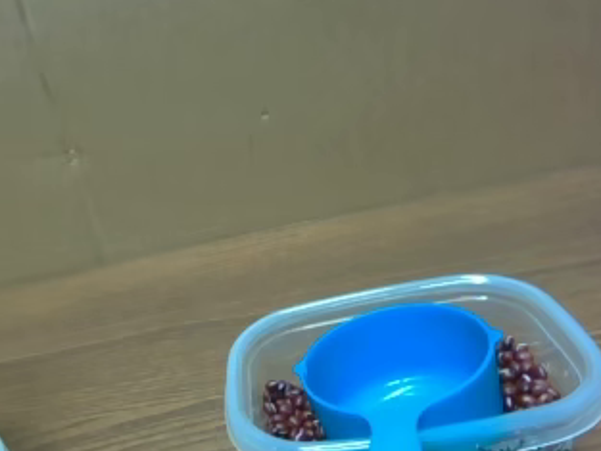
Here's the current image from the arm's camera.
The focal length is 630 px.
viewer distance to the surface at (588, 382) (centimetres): 26.5
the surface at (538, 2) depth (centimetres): 57.8
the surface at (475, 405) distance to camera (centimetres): 26.2
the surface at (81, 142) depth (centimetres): 58.2
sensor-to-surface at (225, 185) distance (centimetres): 61.3
